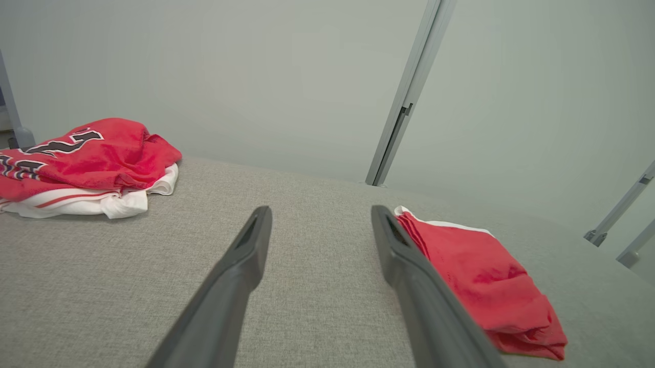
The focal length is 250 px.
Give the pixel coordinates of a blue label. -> I'd need a view that shows the blue label, and this one doesn't.
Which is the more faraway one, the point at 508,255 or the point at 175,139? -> Probably the point at 175,139.
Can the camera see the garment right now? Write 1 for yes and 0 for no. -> 1
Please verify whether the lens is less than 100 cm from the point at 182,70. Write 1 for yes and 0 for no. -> 1
